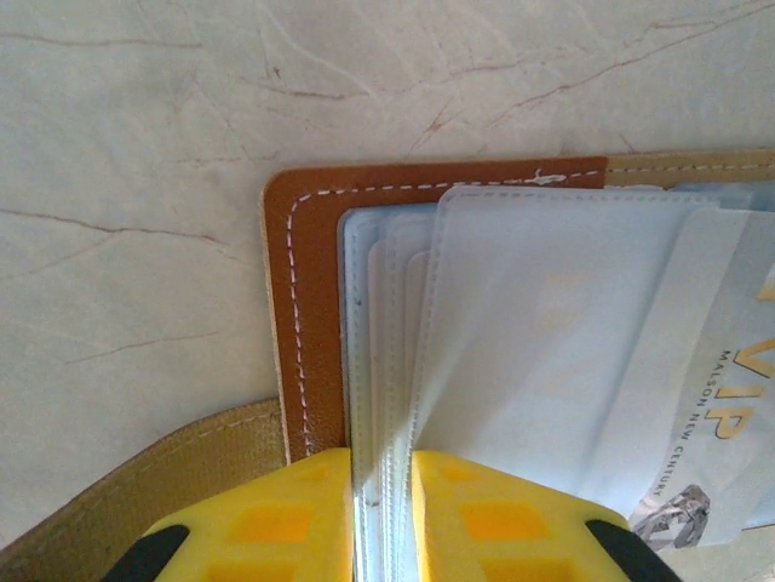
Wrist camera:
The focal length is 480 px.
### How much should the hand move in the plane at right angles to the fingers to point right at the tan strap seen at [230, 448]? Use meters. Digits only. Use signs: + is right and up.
(-0.03, +0.01)

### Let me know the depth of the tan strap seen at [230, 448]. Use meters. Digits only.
0.09

